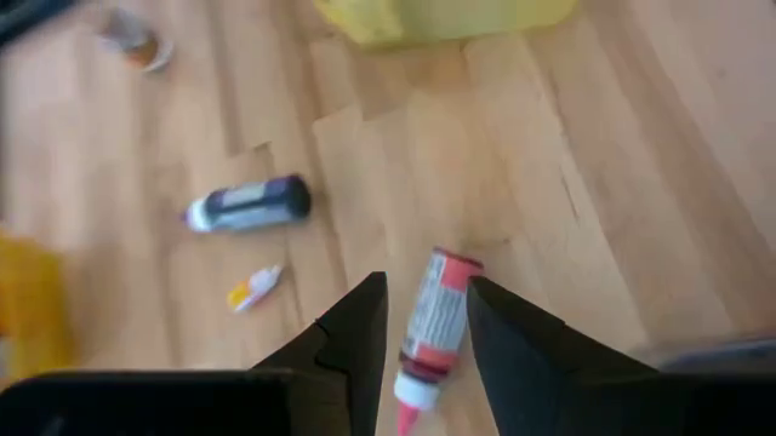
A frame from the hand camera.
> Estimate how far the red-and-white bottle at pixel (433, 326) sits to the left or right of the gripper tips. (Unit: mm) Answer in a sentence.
The lateral move that lines the hand up with the red-and-white bottle at pixel (433, 326) is 15 mm to the right.
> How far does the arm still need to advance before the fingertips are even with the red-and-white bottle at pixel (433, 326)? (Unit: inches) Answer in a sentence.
In the gripper's forward direction, the gap from the tips to the red-and-white bottle at pixel (433, 326) measures 4.1 in.
